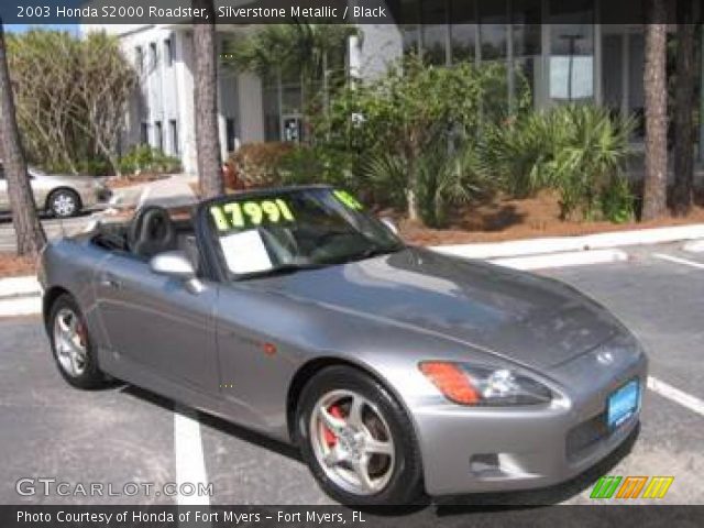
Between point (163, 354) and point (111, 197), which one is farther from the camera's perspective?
point (111, 197)

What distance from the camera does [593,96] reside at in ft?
63.5

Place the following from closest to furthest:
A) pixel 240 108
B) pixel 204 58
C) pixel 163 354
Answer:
1. pixel 163 354
2. pixel 204 58
3. pixel 240 108

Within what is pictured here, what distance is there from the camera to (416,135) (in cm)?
1308

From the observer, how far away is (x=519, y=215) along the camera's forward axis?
14734mm

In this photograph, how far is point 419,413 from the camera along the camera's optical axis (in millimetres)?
3883

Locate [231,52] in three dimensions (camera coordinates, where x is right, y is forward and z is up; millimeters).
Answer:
(-3432, 27016, 6034)

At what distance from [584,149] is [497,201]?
2136 mm

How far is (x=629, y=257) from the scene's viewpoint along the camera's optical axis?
10.8 metres

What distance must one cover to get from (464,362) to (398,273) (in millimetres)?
1129

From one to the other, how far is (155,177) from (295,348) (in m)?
27.2

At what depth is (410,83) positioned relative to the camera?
12883mm

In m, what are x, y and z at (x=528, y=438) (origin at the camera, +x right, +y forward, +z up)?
(0.71, 3.82, -0.70)

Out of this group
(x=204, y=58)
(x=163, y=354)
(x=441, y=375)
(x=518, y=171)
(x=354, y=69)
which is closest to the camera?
(x=441, y=375)

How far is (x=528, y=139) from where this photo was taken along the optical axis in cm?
1454

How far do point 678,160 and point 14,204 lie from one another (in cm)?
952

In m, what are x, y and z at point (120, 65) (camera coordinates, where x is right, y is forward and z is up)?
(-8.62, 35.31, 7.40)

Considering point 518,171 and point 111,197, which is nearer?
point 518,171

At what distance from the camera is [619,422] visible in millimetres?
4250

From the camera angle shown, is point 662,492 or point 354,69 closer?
point 662,492

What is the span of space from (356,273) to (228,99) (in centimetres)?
2902

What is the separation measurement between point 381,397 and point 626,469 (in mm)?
1364

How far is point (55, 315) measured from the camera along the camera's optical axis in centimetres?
645
